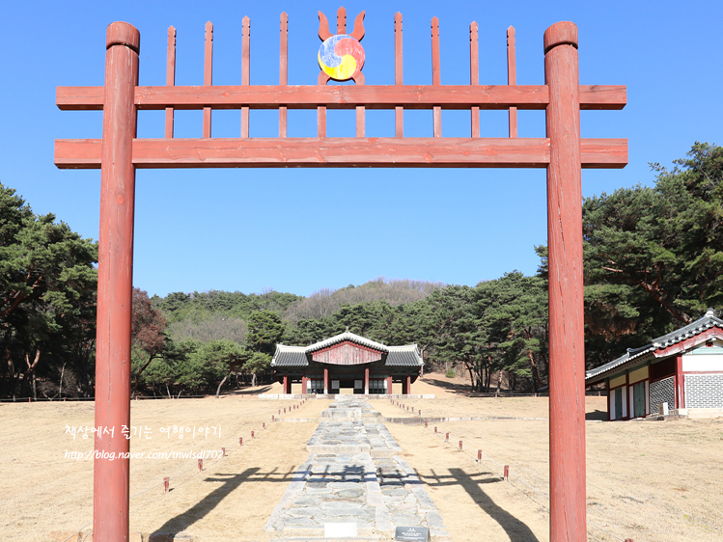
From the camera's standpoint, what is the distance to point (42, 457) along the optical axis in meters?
14.7

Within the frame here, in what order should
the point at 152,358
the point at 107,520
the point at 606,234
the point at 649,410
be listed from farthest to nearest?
the point at 152,358
the point at 606,234
the point at 649,410
the point at 107,520

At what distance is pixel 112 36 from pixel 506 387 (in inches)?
2577

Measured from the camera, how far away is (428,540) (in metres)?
6.30

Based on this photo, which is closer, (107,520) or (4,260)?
(107,520)

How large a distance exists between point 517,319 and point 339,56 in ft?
148

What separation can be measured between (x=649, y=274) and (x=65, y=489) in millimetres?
30857

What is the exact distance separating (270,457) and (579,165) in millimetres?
11075

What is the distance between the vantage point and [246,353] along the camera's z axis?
54212 millimetres

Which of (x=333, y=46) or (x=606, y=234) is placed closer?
(x=333, y=46)

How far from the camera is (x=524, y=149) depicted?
5660mm

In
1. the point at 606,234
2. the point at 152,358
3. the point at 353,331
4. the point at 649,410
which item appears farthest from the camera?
the point at 353,331

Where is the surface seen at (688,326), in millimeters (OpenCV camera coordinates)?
(12108, 2063, 22220)

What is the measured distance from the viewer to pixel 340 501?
848 centimetres

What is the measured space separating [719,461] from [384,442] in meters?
8.01

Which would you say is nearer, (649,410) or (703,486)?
(703,486)

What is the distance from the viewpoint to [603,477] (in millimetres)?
11741

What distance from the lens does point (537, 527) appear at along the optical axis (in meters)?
7.74

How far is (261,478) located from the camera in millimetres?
11050

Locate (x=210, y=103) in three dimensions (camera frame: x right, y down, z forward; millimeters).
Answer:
(-1459, -1620, 5729)

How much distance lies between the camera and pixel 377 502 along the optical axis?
27.6 ft

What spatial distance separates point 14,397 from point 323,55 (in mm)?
43242

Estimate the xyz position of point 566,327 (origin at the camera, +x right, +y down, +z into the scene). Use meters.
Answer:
(1.84, 0.51, 5.38)
